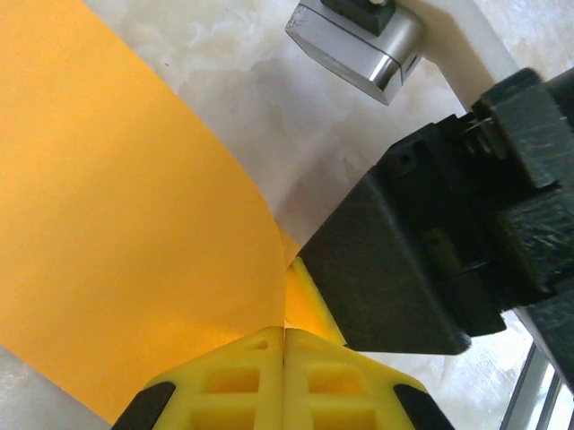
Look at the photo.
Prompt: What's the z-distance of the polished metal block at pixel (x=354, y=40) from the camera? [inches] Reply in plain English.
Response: The z-distance from the camera to the polished metal block at pixel (x=354, y=40) is 4.2 inches.

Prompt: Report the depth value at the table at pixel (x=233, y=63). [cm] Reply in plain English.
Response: The z-distance from the camera to the table at pixel (x=233, y=63) is 16.6 centimetres.

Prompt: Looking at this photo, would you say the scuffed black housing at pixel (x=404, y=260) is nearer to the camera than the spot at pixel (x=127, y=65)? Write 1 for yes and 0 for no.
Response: 1

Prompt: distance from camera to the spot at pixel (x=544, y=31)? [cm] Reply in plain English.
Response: The spot at pixel (x=544, y=31) appears at a camera distance of 29.6 centimetres.

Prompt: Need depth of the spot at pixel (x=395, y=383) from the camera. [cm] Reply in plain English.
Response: The camera is separated from the spot at pixel (x=395, y=383) by 6.4 centimetres.

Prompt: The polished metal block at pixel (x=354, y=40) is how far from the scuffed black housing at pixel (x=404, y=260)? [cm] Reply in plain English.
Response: The distance of the scuffed black housing at pixel (x=404, y=260) from the polished metal block at pixel (x=354, y=40) is about 6.7 centimetres.

